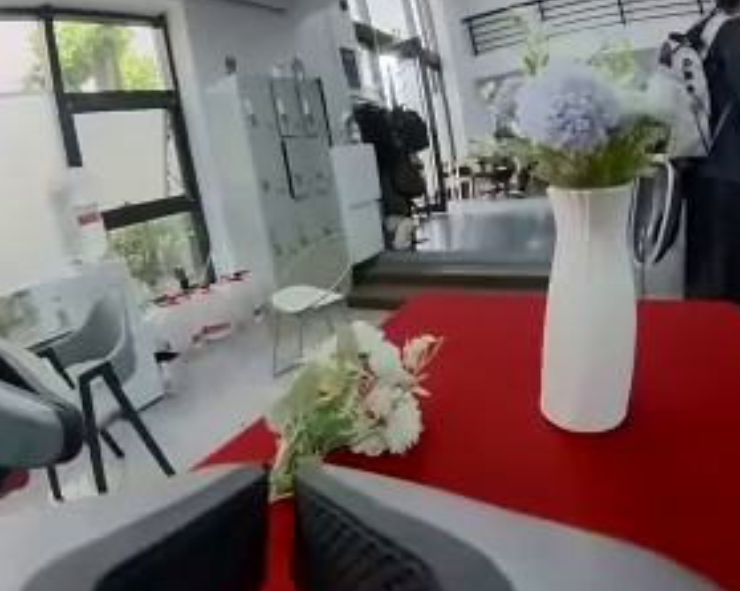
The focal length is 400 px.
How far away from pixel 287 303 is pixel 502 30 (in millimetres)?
7893

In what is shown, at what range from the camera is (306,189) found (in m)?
2.919

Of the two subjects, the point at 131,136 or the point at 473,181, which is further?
the point at 473,181

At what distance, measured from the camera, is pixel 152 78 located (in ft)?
8.247

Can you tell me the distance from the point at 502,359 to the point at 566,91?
15.72 inches

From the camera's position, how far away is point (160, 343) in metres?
2.176

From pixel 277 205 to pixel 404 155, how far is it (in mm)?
1622

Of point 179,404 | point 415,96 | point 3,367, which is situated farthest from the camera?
point 415,96

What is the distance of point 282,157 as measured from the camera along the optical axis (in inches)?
105.99

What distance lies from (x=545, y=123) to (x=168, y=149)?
3.123 m

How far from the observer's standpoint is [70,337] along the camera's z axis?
52.09 inches

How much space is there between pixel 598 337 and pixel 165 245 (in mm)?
3007

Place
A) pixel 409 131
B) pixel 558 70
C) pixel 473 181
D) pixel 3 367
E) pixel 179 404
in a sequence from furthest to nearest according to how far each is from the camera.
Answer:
1. pixel 473 181
2. pixel 409 131
3. pixel 179 404
4. pixel 558 70
5. pixel 3 367

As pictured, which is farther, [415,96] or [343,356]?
[415,96]

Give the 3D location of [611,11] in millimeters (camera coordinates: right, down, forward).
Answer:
(4577, -4946, 5993)

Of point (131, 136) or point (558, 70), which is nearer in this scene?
point (558, 70)

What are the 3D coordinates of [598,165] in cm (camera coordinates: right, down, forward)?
(19.5, -10.6, 31.8)

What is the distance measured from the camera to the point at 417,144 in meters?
3.727

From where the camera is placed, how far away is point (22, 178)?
6.073 feet

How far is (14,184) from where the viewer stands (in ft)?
5.948

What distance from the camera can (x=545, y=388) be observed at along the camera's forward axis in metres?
0.423

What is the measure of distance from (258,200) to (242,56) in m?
1.406

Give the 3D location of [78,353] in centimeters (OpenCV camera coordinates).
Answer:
(-114.7, 25.0, 132.8)
